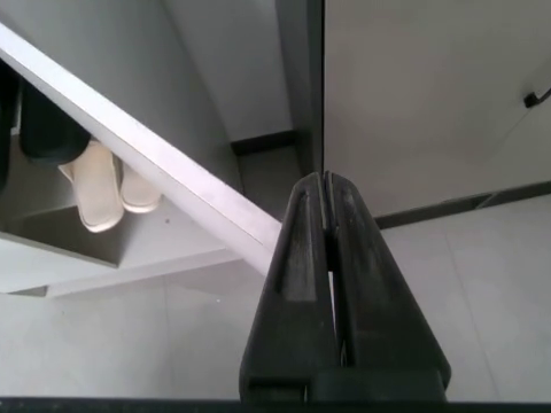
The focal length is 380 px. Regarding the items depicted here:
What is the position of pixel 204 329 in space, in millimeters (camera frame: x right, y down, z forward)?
(-203, 358, 1100)

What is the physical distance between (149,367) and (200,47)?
88.2 centimetres

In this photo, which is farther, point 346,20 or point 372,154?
point 372,154

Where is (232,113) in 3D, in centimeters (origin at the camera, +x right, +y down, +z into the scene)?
(-10.6, -23.2, 93.9)

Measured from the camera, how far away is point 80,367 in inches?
43.98

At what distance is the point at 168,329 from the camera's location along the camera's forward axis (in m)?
1.110

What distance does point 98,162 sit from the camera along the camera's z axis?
681 millimetres

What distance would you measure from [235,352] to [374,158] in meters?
0.767

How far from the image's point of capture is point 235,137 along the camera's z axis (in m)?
1.062

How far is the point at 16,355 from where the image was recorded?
44.94 inches

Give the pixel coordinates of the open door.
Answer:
[139,150]

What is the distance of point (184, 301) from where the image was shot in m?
1.119

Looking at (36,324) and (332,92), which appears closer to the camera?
(332,92)

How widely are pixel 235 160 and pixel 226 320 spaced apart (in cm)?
47.2

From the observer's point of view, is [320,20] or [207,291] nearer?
[320,20]

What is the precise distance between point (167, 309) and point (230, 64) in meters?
0.721

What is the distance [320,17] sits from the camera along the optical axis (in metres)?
0.275

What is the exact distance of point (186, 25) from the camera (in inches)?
25.74
